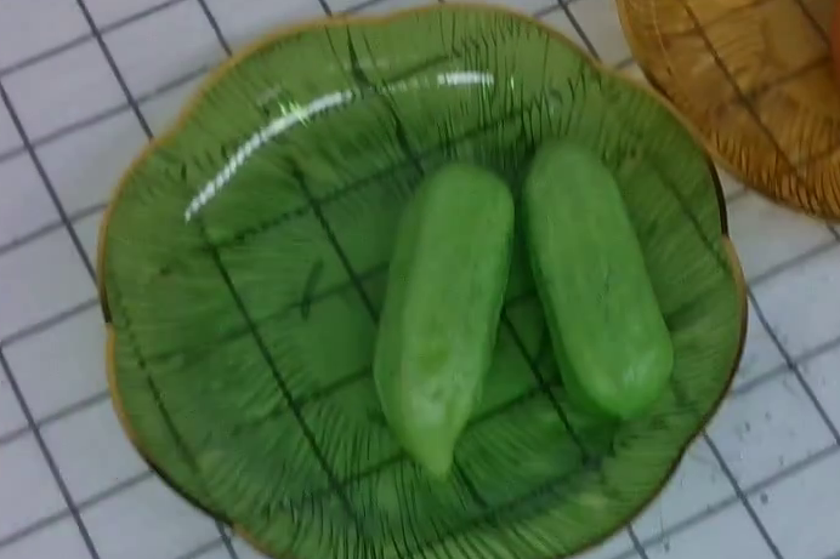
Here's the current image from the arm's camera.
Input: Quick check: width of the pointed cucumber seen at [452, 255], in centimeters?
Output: Around 4.5 cm, I'd say.
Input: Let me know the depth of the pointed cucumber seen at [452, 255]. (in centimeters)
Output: Looks like 41.8 cm.
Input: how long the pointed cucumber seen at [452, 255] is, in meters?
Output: It's 0.119 m long.
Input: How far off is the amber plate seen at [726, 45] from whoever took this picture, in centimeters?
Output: The amber plate seen at [726, 45] sits about 49.8 cm away.
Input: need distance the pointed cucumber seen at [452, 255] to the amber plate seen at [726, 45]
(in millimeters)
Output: It comes to 182 mm.
